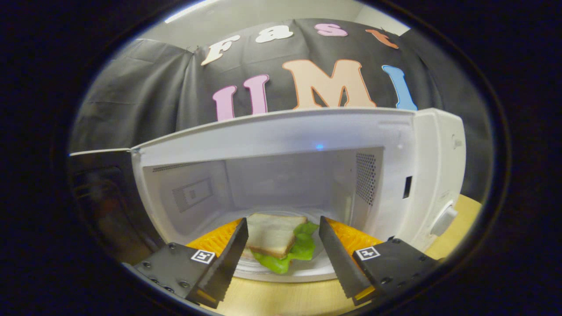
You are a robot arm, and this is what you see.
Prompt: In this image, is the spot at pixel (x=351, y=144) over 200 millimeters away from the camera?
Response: No

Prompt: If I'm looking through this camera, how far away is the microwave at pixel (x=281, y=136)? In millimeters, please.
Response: 90 millimeters, roughly.

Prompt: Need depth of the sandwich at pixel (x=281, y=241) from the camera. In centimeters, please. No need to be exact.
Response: Close to 16 centimeters.

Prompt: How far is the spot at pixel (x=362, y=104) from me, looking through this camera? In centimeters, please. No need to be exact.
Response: It's about 45 centimeters away.

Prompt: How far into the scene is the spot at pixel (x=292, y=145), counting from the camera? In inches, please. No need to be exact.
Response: Maybe 4 inches.

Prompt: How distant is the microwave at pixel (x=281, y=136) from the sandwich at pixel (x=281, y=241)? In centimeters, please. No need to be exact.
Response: Roughly 16 centimeters in a straight line.

